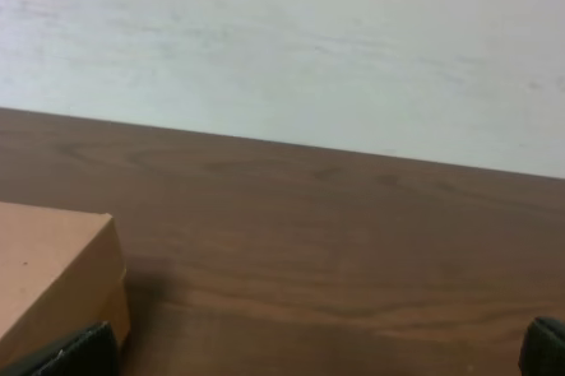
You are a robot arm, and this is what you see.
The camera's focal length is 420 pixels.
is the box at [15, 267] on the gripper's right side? No.
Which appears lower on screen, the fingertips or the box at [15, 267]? The fingertips.
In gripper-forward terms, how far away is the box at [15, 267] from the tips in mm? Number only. 93
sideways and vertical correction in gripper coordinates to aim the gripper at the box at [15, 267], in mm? left: 143 / down: 40
